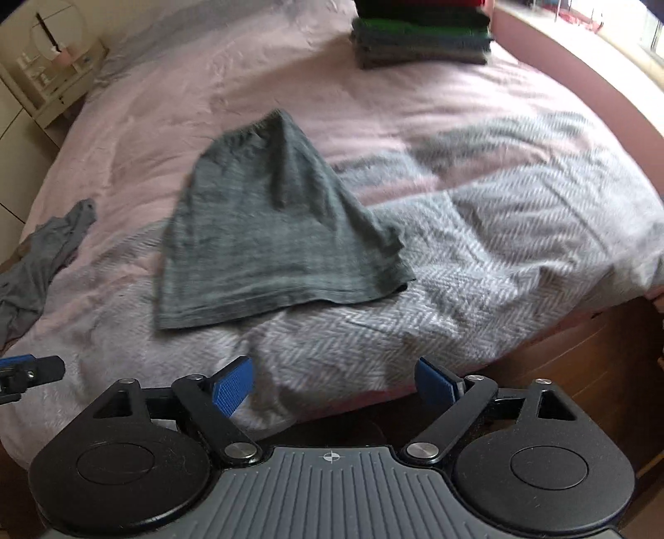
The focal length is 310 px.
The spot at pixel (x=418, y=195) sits 0.39 m from the camera.
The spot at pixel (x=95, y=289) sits 0.40 m from the camera.
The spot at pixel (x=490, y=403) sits 0.08 m from the camera.
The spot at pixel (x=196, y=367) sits 0.29 m from the camera.
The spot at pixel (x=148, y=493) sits 0.04 m from the camera.
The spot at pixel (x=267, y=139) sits 0.45 m from the camera.
